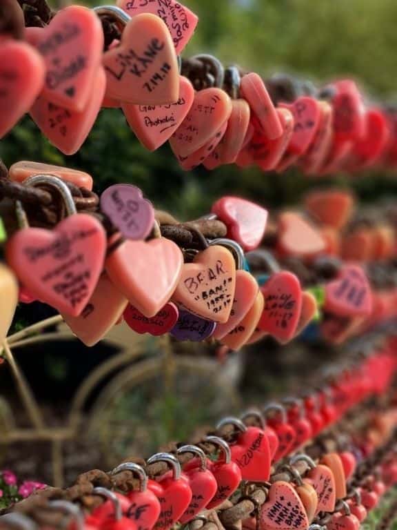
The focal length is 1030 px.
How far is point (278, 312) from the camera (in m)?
0.697
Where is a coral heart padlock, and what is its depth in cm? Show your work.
Pixel: (59, 255)
Edge pixels: (52, 177), (65, 313)
Size in pixels = √((65 - 52)² + (313 - 177)²) = 137 px
Real size ≈ 7.1 cm
Distance from the camera = focal length · real size / size in pixels = 1030 · 7.1 / 137 = 53.4 cm
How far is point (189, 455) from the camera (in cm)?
63.1
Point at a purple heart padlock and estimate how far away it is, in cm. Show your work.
Pixel: (128, 210)
Edge pixels: (109, 187), (148, 234)
Size in pixels = √((148 - 109)² + (234 - 187)²) = 61 px
Real size ≈ 3.4 cm
Distance from the camera = focal length · real size / size in pixels = 1030 · 3.4 / 61 = 57.4 cm
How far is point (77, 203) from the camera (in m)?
0.563
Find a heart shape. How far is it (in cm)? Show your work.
Pixel: (71, 56)
Edge pixels: (69, 109), (71, 5)
Size in pixels = √((71 - 69)² + (109 - 5)²) = 104 px
Real size ≈ 5.3 cm
Distance from the camera = focal length · real size / size in pixels = 1030 · 5.3 / 104 = 52.5 cm
